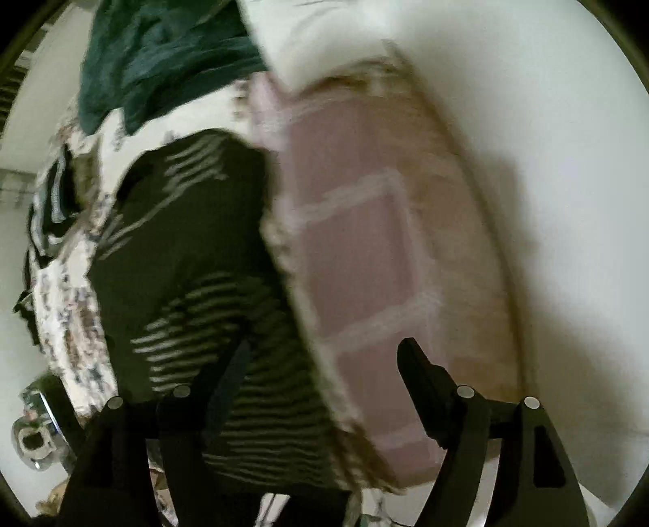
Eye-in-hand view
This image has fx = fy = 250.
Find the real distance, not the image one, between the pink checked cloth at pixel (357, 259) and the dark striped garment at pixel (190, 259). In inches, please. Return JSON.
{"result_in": 8.5}
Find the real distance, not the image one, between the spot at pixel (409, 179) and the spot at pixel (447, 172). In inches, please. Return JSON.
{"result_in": 2.1}
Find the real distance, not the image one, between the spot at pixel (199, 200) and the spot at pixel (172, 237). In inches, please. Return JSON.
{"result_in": 2.7}
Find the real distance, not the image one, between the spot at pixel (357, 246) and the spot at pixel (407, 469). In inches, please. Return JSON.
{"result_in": 12.0}
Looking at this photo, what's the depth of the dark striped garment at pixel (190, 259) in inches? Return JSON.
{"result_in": 11.8}
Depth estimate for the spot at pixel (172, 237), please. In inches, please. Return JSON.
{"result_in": 12.1}
